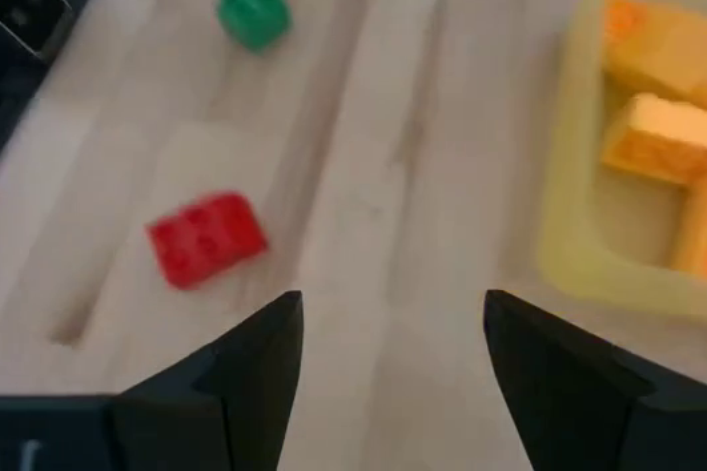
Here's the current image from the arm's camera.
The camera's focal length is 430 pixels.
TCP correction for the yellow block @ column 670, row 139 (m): 0.126 right, 0.030 up
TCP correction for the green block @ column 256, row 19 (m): 0.064 left, 0.085 up
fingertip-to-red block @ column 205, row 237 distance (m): 0.115
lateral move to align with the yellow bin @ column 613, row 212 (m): 0.116 right
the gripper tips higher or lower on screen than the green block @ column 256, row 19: lower
